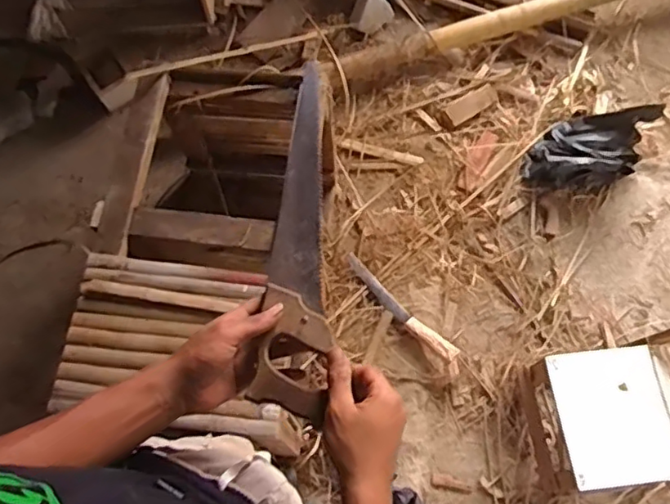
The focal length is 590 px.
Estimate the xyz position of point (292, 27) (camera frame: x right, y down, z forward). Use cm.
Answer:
(-13.7, -71.4, 188.8)

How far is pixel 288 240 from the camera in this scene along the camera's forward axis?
618 mm

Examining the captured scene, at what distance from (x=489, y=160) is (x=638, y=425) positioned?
0.80 metres

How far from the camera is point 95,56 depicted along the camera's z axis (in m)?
1.85

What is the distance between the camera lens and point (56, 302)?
63.10 inches

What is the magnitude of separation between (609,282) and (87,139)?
1.57 meters

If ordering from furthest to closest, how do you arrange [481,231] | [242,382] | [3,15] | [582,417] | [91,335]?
[3,15] > [481,231] > [582,417] > [91,335] > [242,382]

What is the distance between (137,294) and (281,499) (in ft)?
2.05

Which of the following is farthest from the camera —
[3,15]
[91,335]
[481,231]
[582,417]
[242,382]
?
[3,15]

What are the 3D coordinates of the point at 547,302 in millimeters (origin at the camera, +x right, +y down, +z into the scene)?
(568, 135, 1588)

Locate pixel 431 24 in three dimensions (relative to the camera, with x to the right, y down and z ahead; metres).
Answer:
(0.312, -0.734, 1.914)

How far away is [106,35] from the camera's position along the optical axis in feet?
6.10

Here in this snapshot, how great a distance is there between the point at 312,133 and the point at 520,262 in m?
1.13

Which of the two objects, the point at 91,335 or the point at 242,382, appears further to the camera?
the point at 91,335

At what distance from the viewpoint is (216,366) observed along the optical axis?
0.53 m

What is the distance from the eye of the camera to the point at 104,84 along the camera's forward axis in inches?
71.89

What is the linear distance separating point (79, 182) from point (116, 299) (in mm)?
770

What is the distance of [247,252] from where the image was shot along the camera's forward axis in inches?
45.86

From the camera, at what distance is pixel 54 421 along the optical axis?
494 millimetres

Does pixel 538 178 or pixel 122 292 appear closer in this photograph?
pixel 122 292

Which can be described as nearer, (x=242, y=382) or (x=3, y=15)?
(x=242, y=382)

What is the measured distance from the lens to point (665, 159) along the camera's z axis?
1751 millimetres

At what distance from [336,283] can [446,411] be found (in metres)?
0.43
